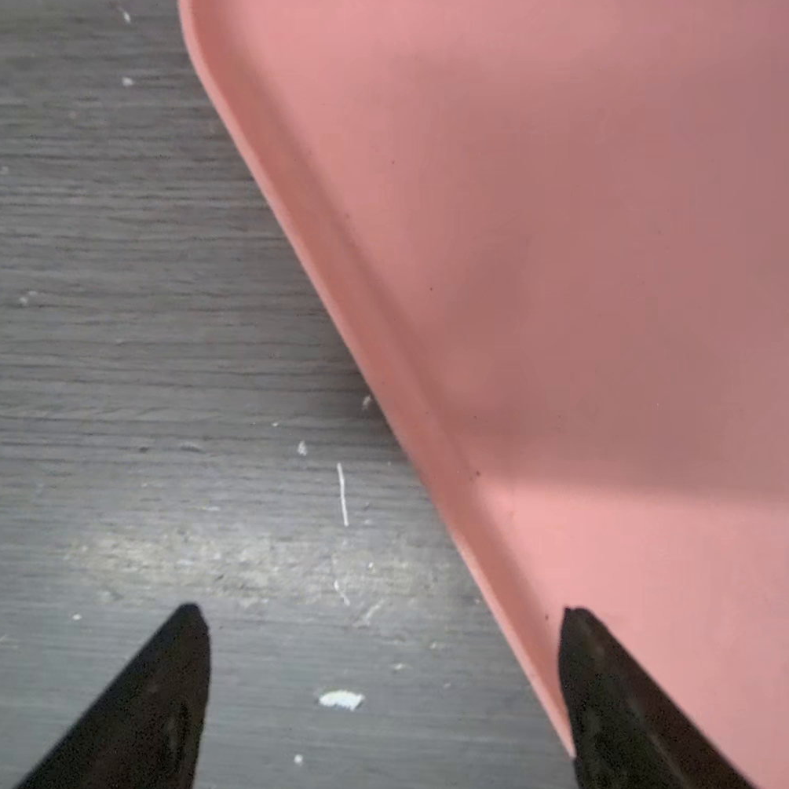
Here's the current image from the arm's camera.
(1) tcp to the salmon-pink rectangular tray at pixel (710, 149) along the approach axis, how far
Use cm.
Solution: 6.7 centimeters
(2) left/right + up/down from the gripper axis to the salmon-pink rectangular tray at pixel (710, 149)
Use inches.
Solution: 3.1 inches to the right / 2.7 inches up
